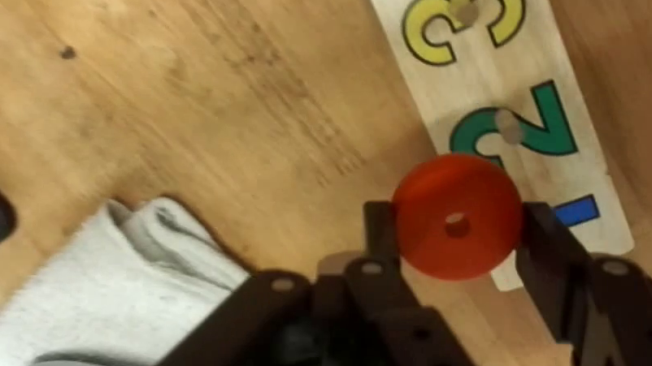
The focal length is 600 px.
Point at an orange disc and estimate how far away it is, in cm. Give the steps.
Location: (434, 216)
Endpoints: (457, 154), (457, 281)
Size in pixels = 281 - 154 = 127 px
Physical size: about 3.5 cm
Depth = focal length * physical size / size in pixels = 600 * 3.5 / 127 = 16.5 cm
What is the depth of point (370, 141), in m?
0.230
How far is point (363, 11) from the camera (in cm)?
21.4
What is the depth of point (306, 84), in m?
0.225
